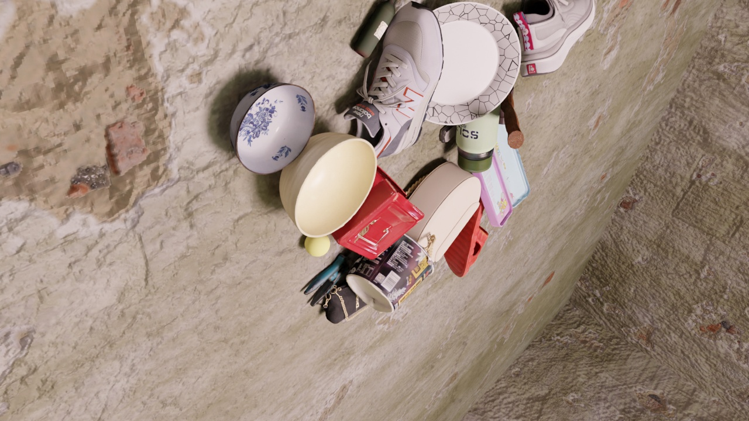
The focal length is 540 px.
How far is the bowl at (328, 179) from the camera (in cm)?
73.4
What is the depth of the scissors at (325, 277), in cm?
96.1
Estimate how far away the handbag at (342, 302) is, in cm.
102.5
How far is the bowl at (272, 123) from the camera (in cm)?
62.8
